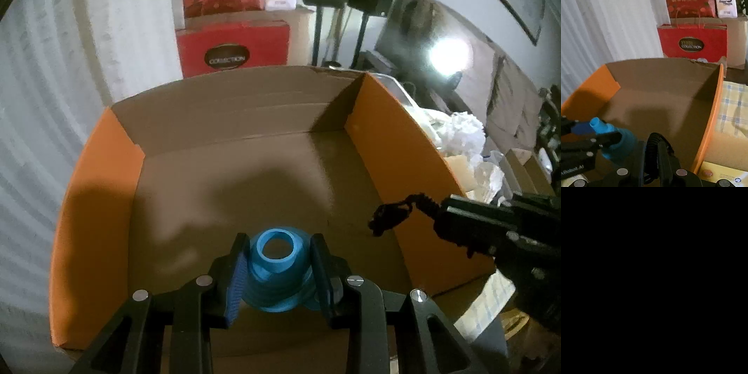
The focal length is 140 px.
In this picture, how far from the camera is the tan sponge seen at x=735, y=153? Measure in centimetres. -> 12.2cm.
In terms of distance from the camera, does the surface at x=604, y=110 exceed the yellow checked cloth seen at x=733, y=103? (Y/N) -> Y.
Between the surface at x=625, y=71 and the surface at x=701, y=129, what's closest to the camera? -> The surface at x=701, y=129.
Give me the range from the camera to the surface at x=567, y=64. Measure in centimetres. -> 38.6cm.
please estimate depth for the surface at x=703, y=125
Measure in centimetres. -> 24.0cm.
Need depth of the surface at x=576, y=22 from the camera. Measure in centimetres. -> 32.7cm.
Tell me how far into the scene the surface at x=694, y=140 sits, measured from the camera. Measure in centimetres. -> 22.2cm.
